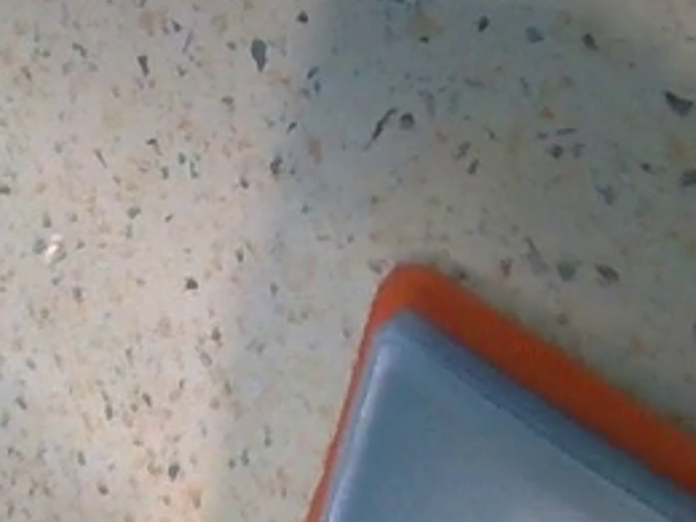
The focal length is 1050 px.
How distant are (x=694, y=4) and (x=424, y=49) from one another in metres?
0.035

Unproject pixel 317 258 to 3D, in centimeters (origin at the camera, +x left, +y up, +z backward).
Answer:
(0.4, 0.0, -14.7)

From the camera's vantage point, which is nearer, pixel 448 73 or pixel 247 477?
pixel 448 73

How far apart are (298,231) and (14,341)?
9.2cm

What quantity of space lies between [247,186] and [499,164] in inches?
1.79

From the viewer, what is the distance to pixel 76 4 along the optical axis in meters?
0.179

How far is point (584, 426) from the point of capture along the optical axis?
117mm

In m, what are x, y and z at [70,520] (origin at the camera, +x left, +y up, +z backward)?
(0.056, -0.053, -0.210)

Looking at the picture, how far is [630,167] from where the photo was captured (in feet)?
0.364

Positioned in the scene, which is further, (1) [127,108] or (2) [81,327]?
(2) [81,327]

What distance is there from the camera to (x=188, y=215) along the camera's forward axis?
166 millimetres

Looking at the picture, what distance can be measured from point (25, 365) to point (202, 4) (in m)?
0.093

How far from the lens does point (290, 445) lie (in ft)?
0.515

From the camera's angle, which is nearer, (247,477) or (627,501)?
(627,501)

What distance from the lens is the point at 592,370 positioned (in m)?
0.118

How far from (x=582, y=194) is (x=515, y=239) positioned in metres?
0.011

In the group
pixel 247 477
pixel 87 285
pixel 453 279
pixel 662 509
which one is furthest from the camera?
pixel 87 285

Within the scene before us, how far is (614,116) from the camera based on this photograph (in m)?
0.111

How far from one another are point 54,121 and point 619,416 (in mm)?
119

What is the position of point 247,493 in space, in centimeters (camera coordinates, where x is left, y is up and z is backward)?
(1.6, -3.7, -16.7)

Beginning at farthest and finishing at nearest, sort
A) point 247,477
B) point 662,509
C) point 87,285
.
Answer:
point 87,285, point 247,477, point 662,509

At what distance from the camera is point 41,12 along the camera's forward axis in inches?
7.37

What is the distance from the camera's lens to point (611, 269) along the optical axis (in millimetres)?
114
